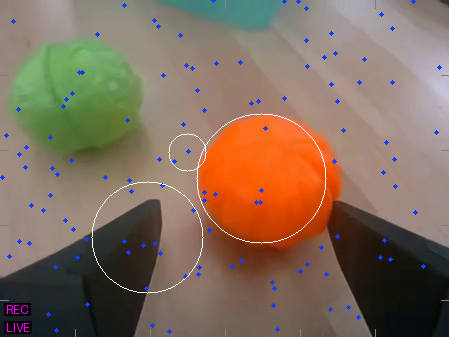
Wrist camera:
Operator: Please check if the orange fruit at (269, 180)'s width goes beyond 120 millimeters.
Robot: no
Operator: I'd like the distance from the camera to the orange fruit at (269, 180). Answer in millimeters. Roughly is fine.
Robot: 98 millimeters
